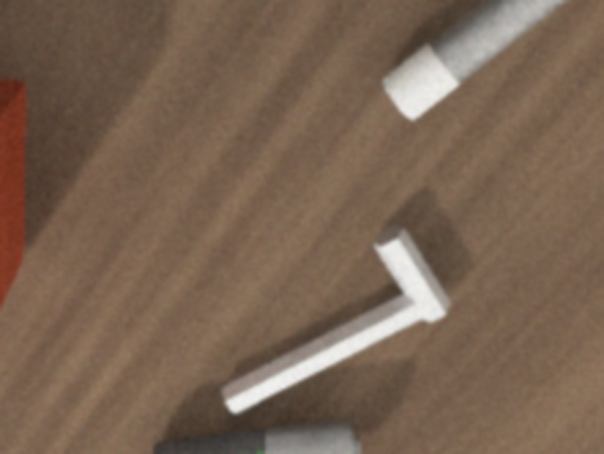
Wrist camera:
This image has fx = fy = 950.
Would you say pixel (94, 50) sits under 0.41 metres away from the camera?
yep
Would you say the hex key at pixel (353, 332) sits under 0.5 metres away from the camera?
yep
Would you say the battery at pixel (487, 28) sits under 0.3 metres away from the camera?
yep
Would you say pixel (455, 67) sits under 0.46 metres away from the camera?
yep
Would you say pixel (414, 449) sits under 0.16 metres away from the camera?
nope
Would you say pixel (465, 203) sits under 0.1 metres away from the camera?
nope
